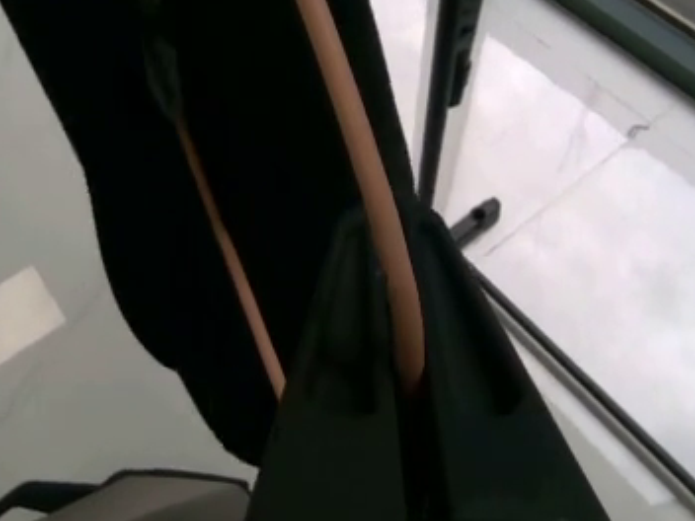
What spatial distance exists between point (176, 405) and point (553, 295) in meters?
0.711

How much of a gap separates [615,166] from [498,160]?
9.52 inches

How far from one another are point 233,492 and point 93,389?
46.0 centimetres

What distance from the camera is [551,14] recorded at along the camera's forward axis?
154.7 centimetres

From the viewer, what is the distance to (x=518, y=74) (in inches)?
57.66

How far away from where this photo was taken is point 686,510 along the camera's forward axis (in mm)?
1053

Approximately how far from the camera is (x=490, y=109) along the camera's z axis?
1.416m

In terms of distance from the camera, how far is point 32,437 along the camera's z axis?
1.056 m

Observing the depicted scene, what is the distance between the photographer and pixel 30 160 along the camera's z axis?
1.321m

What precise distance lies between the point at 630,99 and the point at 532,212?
0.392 metres

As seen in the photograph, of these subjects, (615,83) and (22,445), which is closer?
(22,445)

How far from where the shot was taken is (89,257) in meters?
1.223

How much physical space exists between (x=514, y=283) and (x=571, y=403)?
23.9cm

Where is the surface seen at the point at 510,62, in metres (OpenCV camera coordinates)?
(0.378, -0.463, 1.481)

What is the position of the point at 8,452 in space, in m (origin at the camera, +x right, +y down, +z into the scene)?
(-0.558, 0.317, 1.044)

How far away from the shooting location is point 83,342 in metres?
1.140

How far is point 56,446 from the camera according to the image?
105.2 centimetres

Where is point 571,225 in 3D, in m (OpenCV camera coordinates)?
(0.444, -0.070, 1.280)

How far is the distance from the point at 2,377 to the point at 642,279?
1.179m
